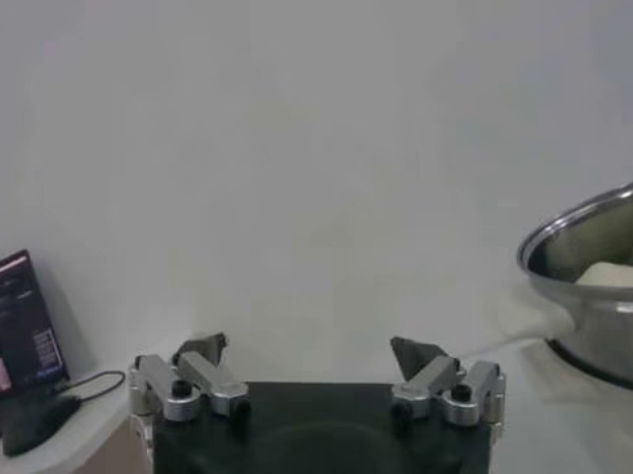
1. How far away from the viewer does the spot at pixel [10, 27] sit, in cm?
Approximately 72 cm.
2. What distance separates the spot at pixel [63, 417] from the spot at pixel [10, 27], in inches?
It comes to 26 in.
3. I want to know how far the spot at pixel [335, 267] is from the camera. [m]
Roughly 0.70 m from the viewpoint.
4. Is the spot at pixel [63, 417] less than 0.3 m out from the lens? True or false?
False
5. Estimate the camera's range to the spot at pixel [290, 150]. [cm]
About 69 cm from the camera.
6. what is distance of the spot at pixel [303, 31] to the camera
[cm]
About 65 cm.
